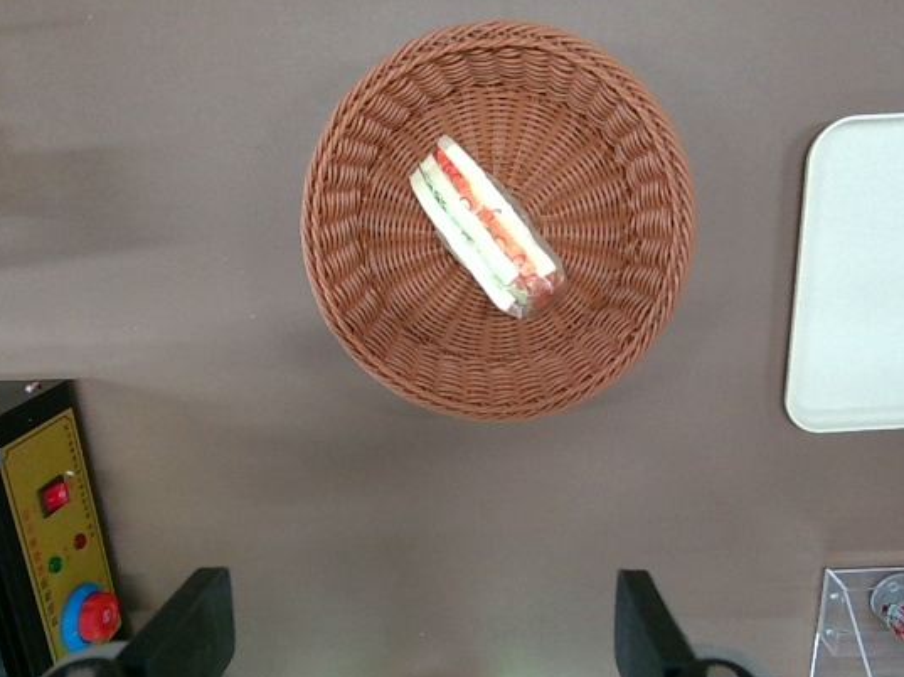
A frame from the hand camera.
Before grasping the rough woven wicker basket at pixel (376, 320), should you move the gripper right? (Use "can't see it" if it's out of view.)
Answer:
No
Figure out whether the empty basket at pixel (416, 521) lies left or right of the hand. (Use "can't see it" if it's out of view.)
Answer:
can't see it
